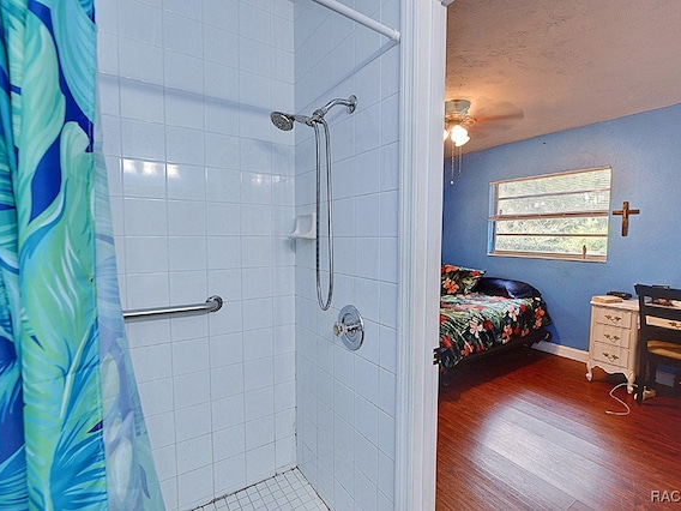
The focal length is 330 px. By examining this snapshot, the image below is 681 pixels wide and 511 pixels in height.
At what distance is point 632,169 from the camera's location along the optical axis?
3.12 metres

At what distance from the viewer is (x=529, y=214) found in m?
4.01

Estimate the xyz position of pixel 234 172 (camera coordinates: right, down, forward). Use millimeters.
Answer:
(-517, -410, 1653)

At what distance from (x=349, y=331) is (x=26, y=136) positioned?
43.2 inches

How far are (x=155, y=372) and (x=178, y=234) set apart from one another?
626 millimetres

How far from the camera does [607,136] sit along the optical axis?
3.28 meters

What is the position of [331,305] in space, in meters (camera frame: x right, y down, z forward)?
(-0.04, 0.23, 1.51)

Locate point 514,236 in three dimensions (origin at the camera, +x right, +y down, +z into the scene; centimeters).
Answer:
(227, -24, 420)

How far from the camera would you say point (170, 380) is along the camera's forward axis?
1562 millimetres

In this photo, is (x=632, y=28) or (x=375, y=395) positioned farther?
(x=632, y=28)

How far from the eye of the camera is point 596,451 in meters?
2.03

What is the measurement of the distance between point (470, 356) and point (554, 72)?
2.37 metres

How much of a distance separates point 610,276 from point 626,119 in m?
1.57

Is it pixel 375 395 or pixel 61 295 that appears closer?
pixel 61 295

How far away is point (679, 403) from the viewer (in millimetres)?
2578

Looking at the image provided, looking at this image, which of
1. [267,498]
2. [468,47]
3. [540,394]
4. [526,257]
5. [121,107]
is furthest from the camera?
[526,257]

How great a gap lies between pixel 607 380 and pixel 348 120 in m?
3.47

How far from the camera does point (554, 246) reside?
3810 mm

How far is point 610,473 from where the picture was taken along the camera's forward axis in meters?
1.84

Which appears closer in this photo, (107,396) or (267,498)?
(107,396)

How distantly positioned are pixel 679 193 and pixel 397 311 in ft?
11.2

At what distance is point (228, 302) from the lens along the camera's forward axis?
1.68m

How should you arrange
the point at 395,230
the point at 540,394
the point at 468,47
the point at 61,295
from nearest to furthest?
the point at 61,295, the point at 395,230, the point at 468,47, the point at 540,394
